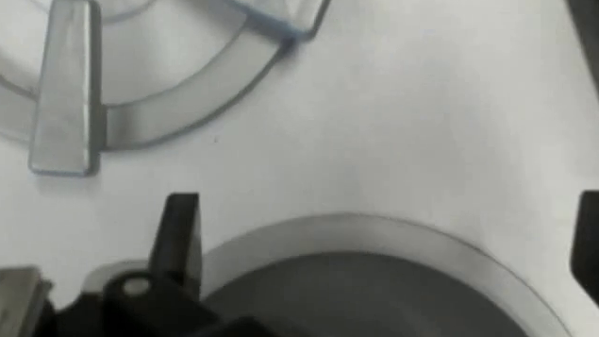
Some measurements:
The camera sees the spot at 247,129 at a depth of 22.2 cm.
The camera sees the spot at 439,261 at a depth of 22.4 cm.
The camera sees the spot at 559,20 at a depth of 22.2 cm.
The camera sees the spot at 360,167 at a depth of 22.3 cm.
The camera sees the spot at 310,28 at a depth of 19.5 cm.
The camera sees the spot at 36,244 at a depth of 22.3 cm.
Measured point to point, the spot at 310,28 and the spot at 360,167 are 5.1 cm apart.
